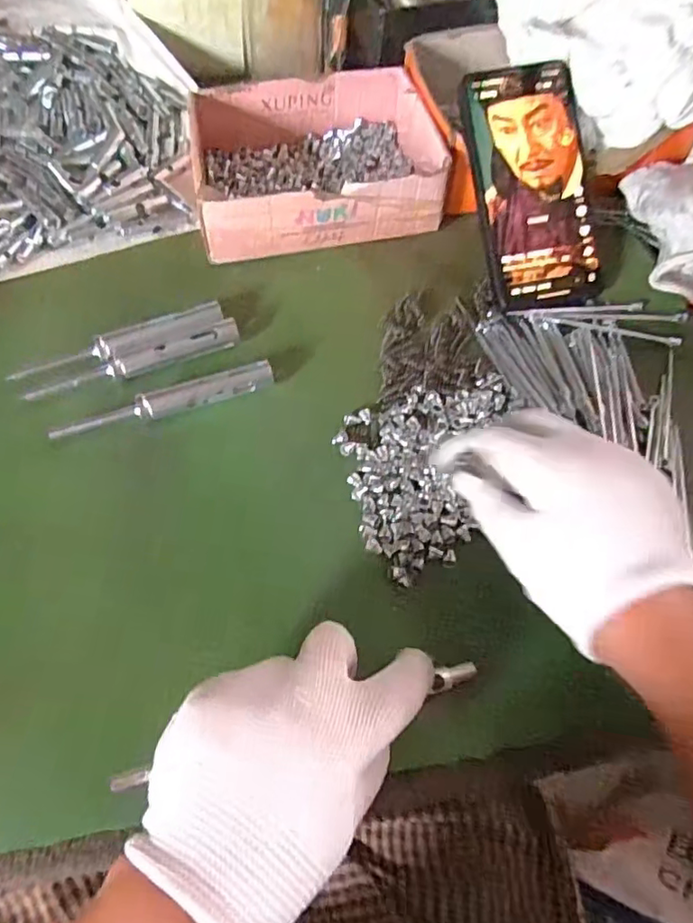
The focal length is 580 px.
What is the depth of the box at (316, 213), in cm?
44.0
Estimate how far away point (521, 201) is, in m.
0.392
